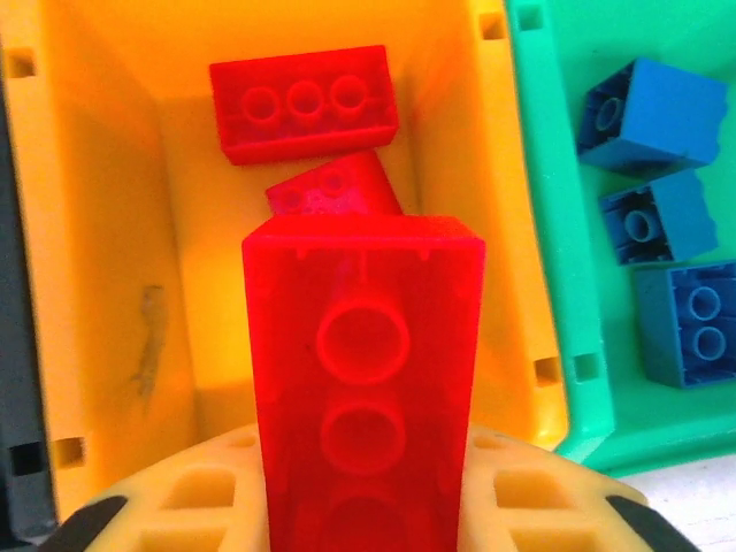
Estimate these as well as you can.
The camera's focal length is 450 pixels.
Is the red studded plastic brick at (317, 104) more than 6 centimetres in width? Answer yes or no. No
For the red studded plastic brick at (317, 104) to reach the location of the red lego at (351, 184), what distances along the camera's left/right, up/down and forward/back are needed? Give it in cm. Count right and up and forward as positive. +1.2, -2.8, +0.4
